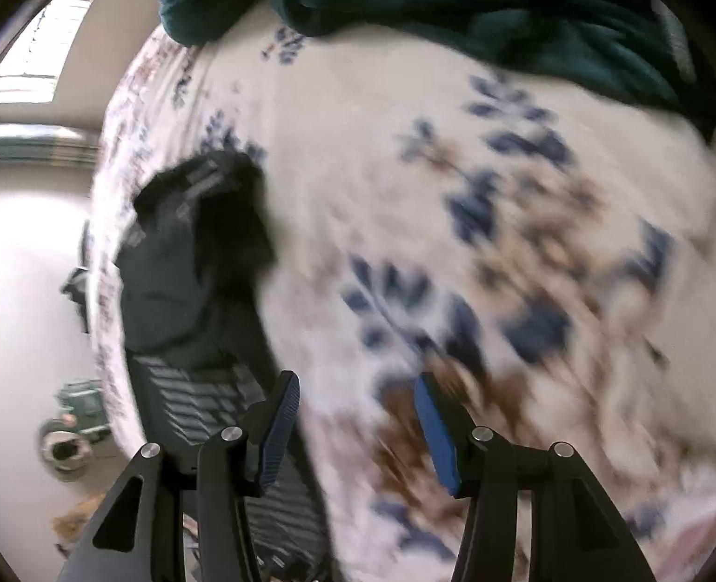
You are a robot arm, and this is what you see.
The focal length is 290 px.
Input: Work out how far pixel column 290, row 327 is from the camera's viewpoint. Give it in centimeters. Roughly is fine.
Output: 26 centimeters
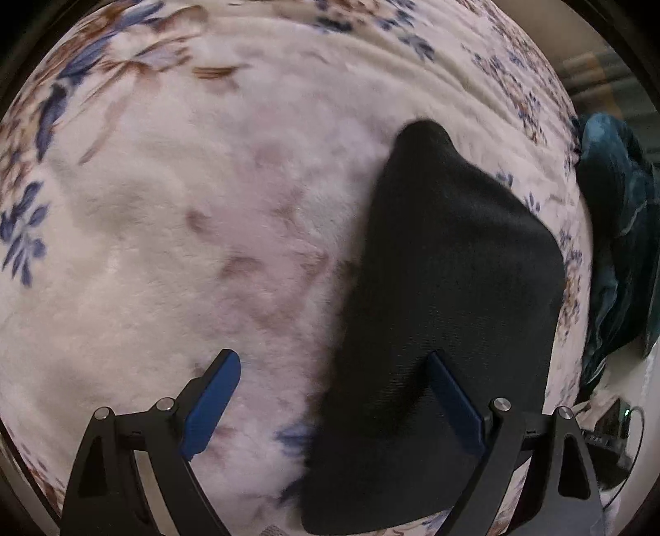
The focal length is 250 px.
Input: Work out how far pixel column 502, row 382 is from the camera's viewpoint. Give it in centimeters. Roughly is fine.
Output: 13 centimeters
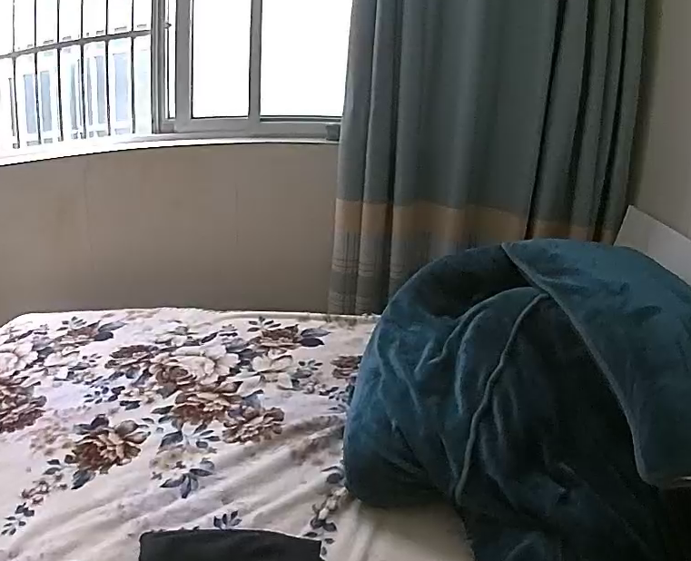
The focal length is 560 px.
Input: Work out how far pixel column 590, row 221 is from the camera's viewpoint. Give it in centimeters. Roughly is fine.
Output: 176 centimeters
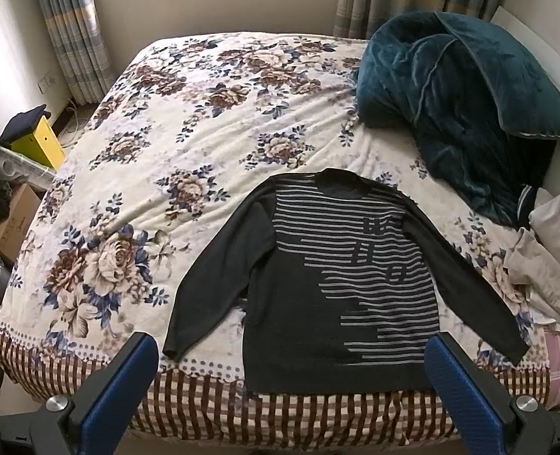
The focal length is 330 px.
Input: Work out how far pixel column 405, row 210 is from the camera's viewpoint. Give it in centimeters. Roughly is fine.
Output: 91 centimeters
